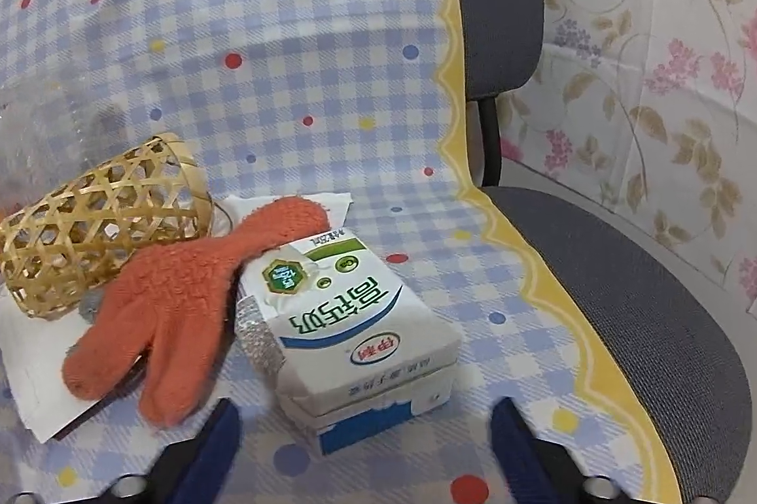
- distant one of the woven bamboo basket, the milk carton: the woven bamboo basket
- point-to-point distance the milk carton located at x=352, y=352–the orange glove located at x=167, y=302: 0.100 metres
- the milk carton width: 0.072 metres
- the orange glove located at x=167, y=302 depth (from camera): 0.185 metres
